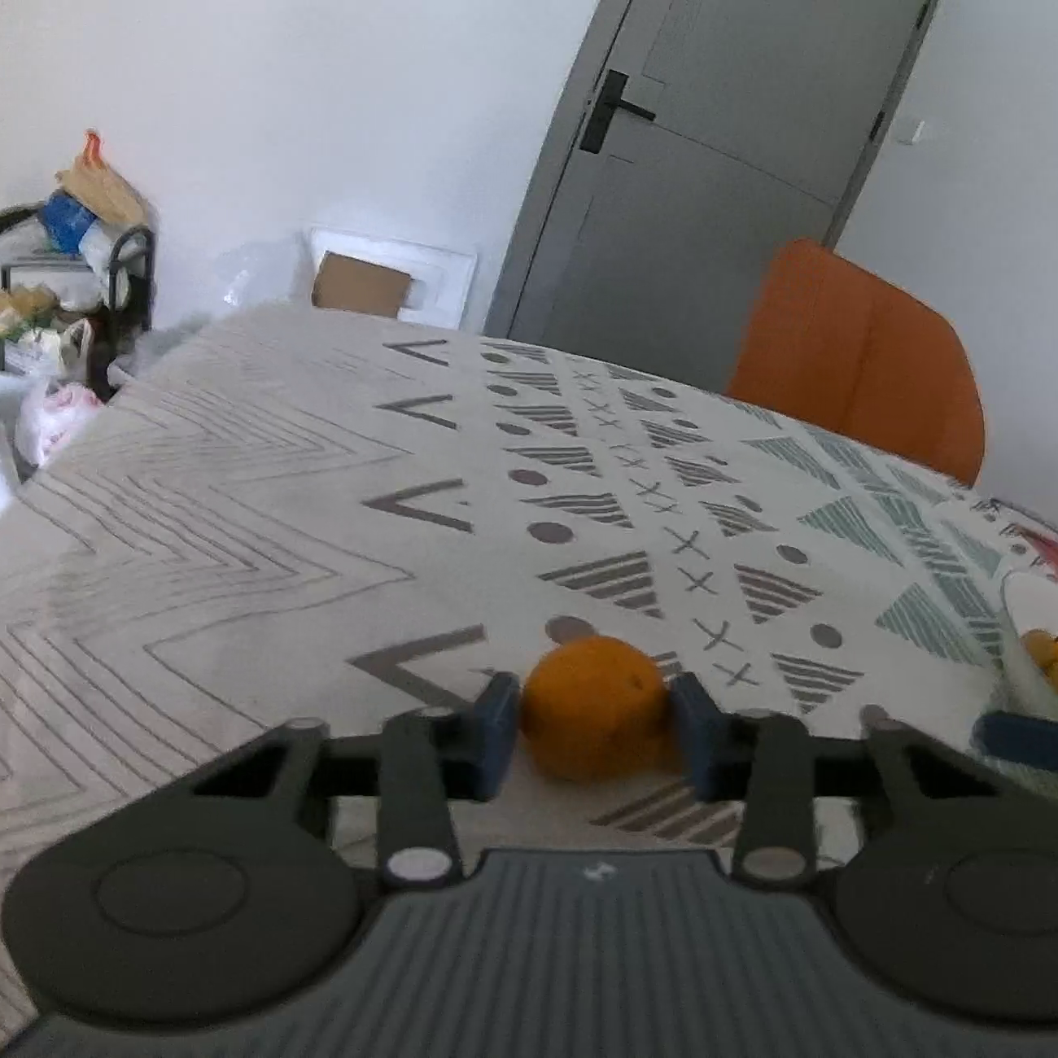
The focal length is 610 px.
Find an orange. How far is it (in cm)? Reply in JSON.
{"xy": [596, 718], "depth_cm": 13.9}
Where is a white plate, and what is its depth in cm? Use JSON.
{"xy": [1035, 601], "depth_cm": 32.6}
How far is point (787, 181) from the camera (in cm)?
142.3
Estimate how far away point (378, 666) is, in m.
0.17
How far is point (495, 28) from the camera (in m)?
1.06
